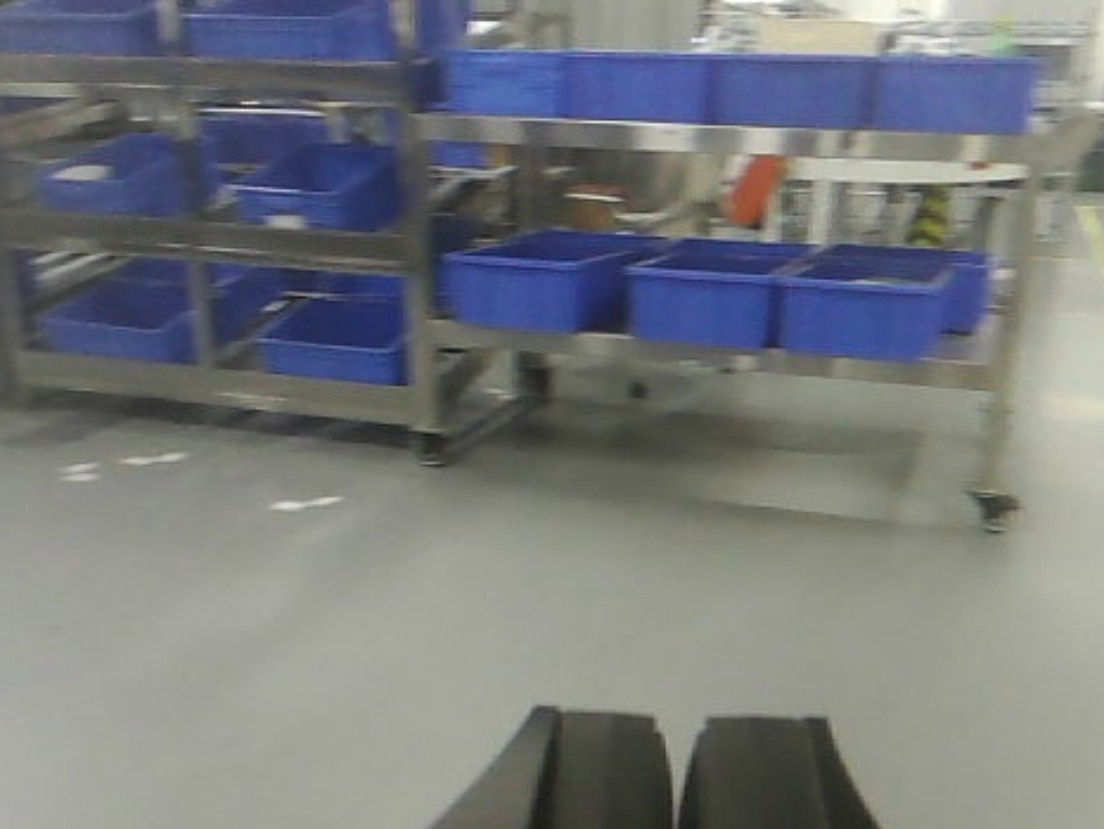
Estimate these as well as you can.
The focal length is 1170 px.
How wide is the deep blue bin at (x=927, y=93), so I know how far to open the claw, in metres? About 0.145 metres.
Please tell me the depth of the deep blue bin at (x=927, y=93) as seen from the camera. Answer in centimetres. About 245.5 centimetres.
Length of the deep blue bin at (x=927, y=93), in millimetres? About 313 millimetres.
